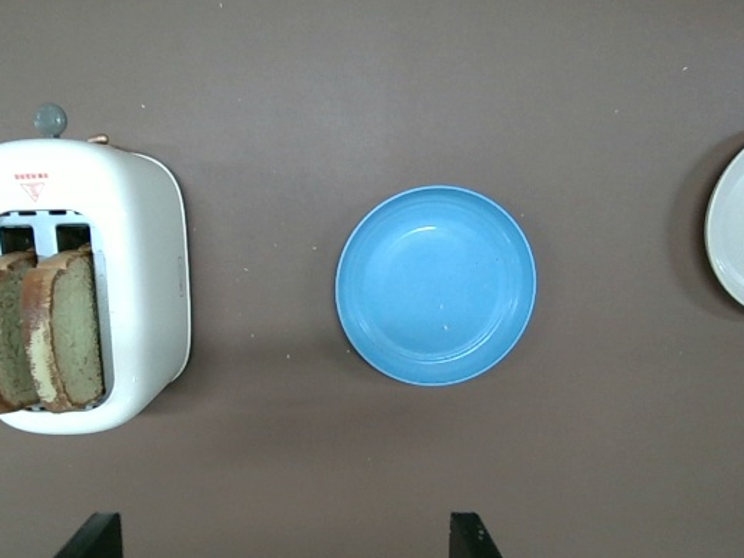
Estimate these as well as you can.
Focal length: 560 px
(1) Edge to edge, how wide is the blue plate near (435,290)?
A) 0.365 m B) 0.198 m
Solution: B) 0.198 m
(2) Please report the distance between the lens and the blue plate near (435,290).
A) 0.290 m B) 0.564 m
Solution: B) 0.564 m
